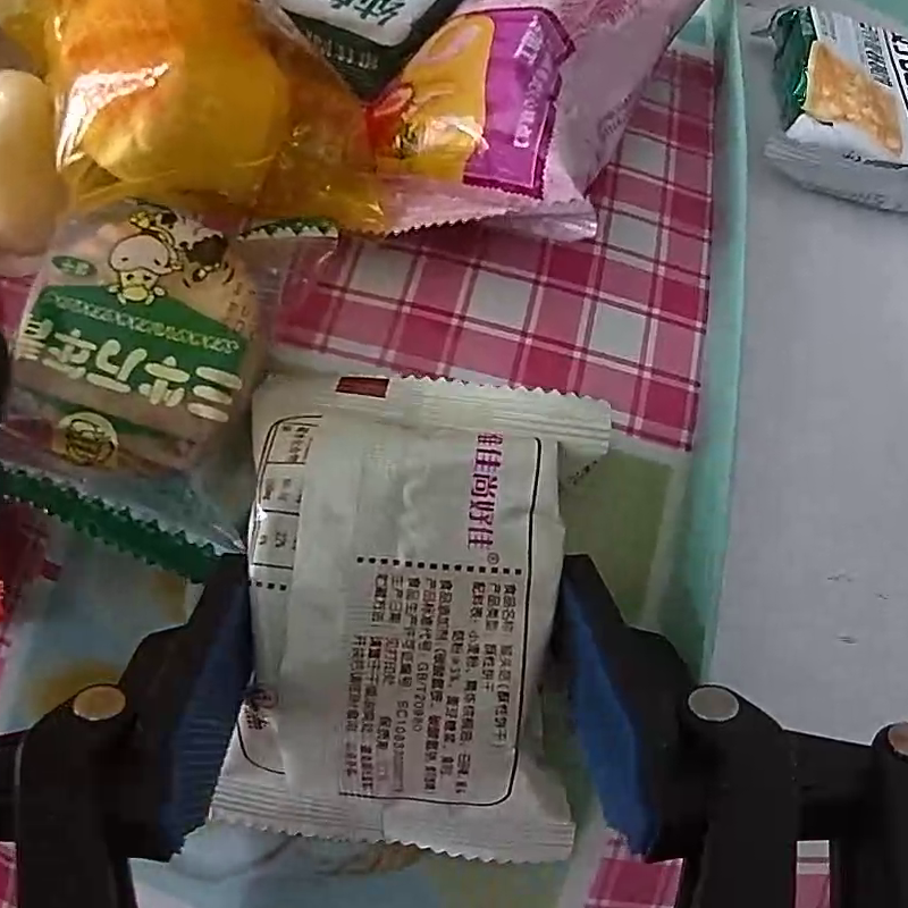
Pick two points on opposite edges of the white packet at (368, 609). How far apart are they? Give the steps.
Physical size ≈ 4.8 cm
Edges: (250, 597), (553, 628)
Size in pixels = √((553 − 250)² + (628 − 597)²) = 305 px
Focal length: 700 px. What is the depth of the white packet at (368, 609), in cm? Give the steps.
Depth = focal length × physical size ÷ size in pixels = 700 × 4.8 ÷ 305 = 11.0 cm
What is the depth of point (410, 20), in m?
0.15
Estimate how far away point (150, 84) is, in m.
0.11
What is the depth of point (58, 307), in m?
0.12
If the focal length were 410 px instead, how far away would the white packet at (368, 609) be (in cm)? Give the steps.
Depth = focal length × physical size ÷ size in pixels = 410 × 4.8 ÷ 305 = 6.5 cm
